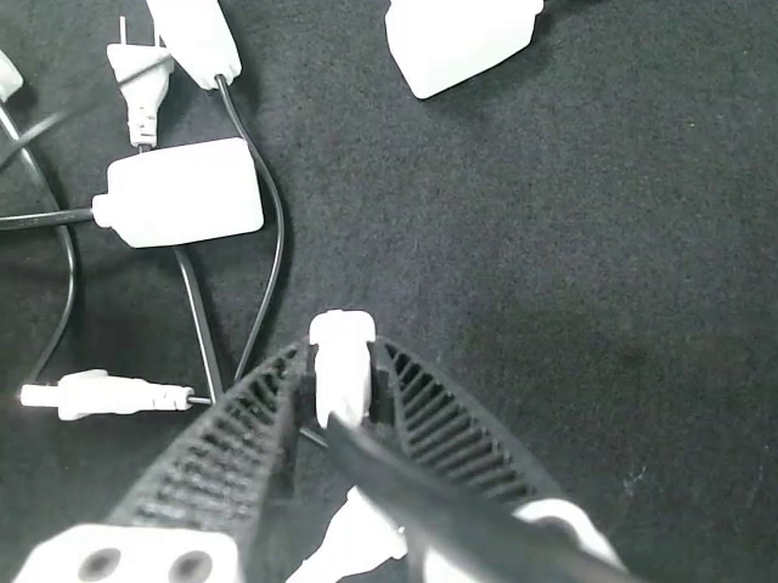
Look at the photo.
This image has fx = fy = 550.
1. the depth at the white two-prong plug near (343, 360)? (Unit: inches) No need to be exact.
5
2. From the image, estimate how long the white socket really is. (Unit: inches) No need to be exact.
2
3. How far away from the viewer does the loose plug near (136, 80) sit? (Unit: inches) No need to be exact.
9
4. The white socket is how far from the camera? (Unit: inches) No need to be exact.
7
